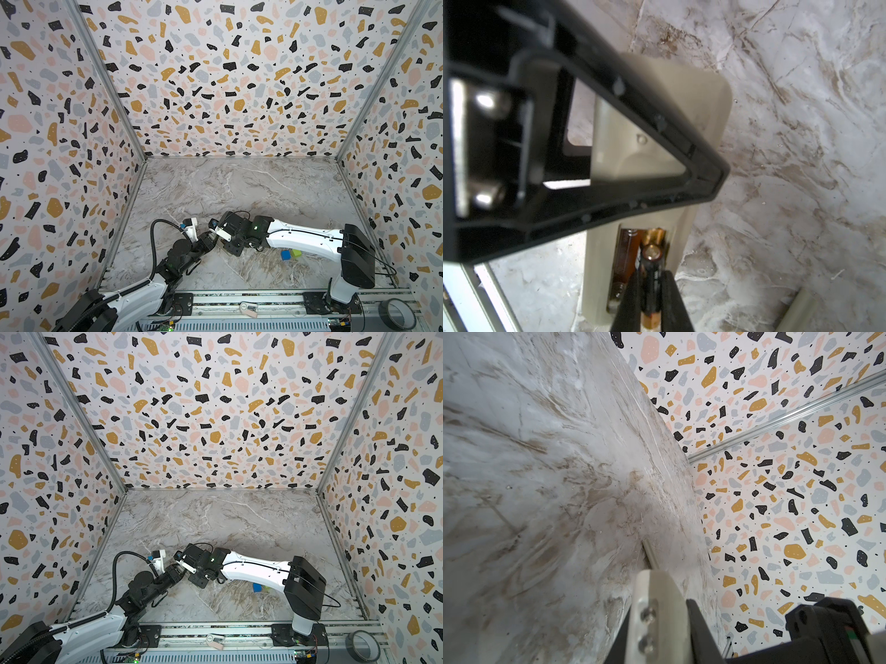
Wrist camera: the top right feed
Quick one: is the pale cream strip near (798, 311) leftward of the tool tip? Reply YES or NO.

NO

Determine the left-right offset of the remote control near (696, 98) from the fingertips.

The side-to-side move that centers the gripper on the remote control near (696, 98) is 16 mm to the right.

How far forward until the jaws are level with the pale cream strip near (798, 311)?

The gripper's remaining advance to be level with the pale cream strip near (798, 311) is 54 mm.

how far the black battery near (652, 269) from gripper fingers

Distance from the fingertips to the black battery near (652, 269): 17 mm.

